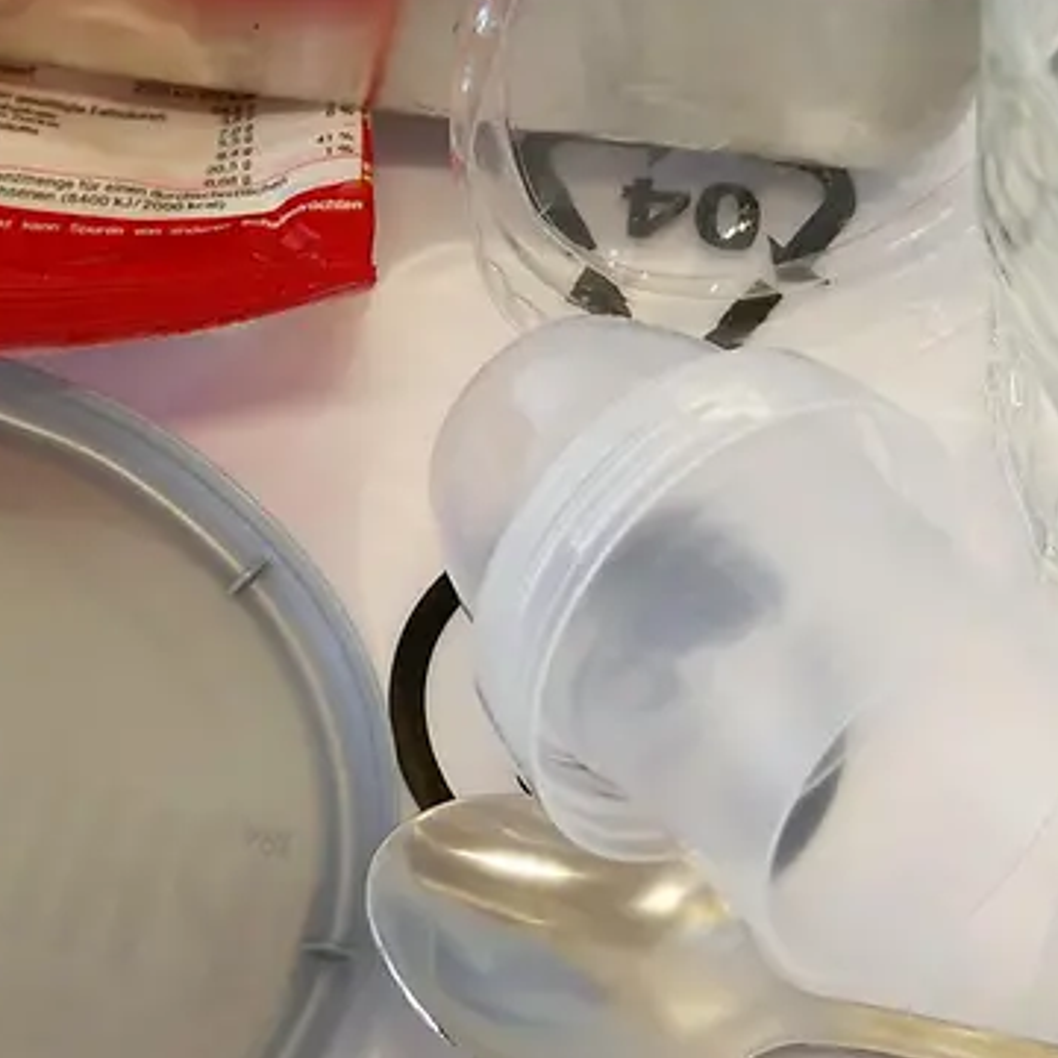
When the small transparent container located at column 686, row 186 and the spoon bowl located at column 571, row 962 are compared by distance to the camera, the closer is the spoon bowl.
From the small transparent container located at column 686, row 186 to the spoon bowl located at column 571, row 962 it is 9 cm.
